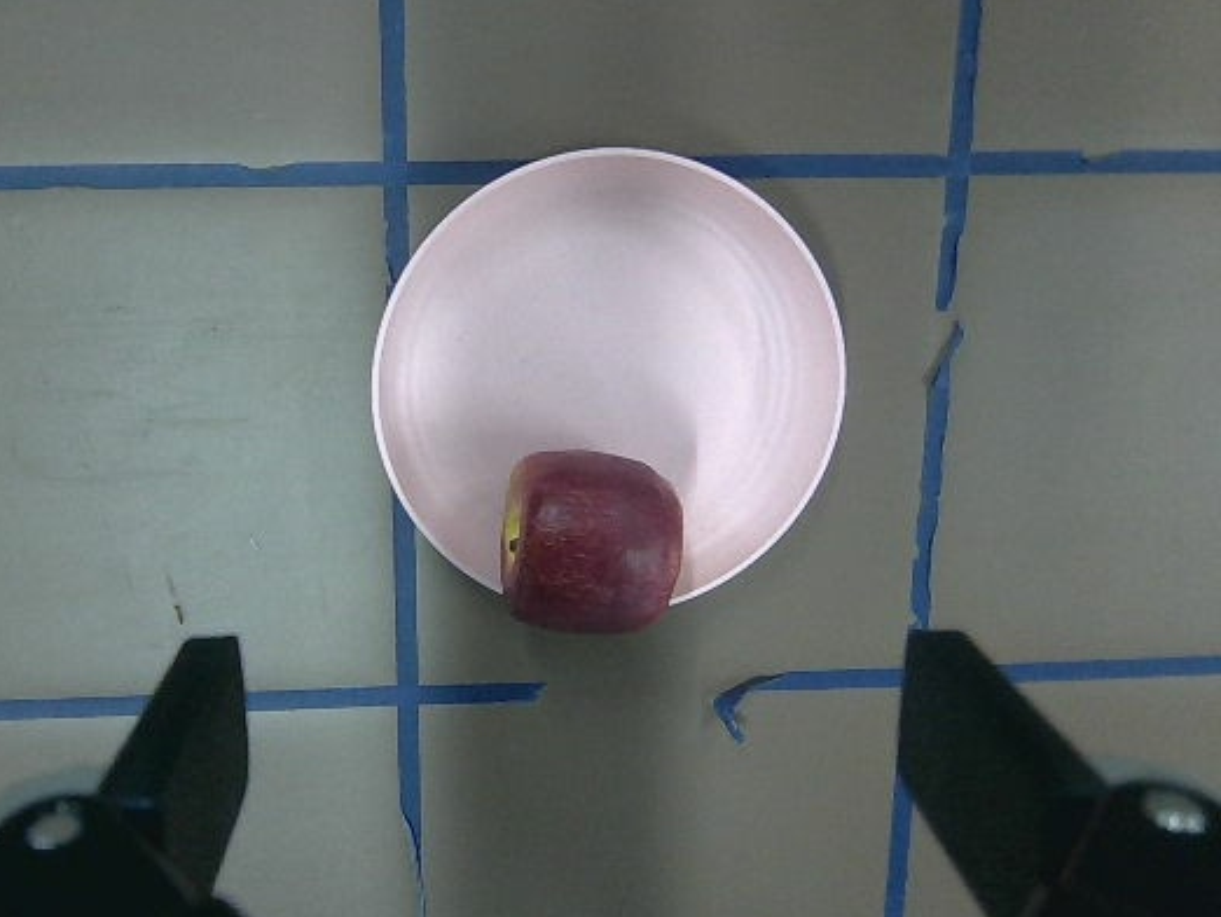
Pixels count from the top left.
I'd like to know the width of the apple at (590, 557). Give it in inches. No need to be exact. 3 inches
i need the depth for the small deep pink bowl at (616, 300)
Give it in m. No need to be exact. 0.47 meters
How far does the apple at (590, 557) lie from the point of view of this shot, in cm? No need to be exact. 41 centimeters
